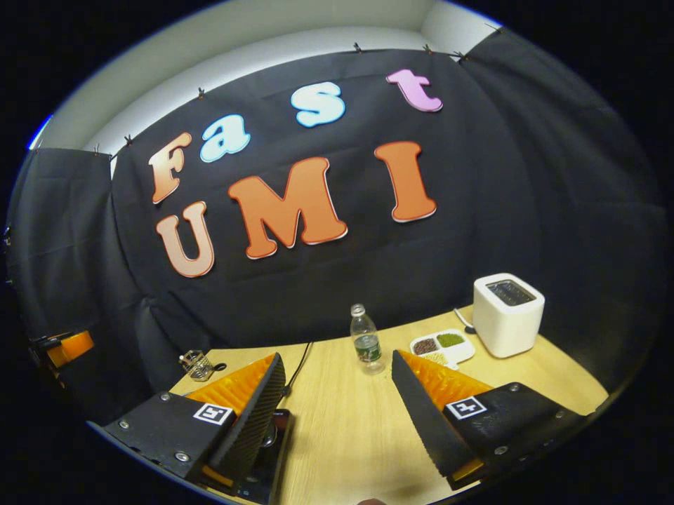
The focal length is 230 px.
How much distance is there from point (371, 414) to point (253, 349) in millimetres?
500

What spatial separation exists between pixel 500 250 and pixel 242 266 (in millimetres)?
943

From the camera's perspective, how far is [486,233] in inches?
26.55

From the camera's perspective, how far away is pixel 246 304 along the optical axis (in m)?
0.75

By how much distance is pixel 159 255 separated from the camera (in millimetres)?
716

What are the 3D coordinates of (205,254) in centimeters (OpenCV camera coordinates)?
(-47.3, 0.5, 71.0)

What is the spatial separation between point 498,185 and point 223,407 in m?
0.94

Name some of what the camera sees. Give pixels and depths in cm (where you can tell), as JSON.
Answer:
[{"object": "cable", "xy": [302, 360]}, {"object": "water bottle", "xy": [366, 343]}, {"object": "white toaster", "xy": [507, 315], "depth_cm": 33.3}, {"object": "divided dish", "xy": [441, 347], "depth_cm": 48.2}, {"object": "black induction cooktop", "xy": [272, 452]}]

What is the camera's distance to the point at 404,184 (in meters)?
0.67

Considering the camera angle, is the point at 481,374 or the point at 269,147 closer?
the point at 481,374

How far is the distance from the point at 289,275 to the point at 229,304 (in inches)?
11.12

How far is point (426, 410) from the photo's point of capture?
0.07 meters

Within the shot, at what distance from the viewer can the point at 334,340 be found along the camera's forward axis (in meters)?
0.68

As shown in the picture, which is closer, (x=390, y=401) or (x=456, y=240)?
(x=390, y=401)

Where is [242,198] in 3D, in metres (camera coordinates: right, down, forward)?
(-0.316, -0.209, 0.689)

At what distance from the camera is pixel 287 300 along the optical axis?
74.3 centimetres

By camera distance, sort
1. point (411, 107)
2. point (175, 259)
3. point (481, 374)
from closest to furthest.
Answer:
point (481, 374), point (411, 107), point (175, 259)

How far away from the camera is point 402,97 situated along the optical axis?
62.2 centimetres
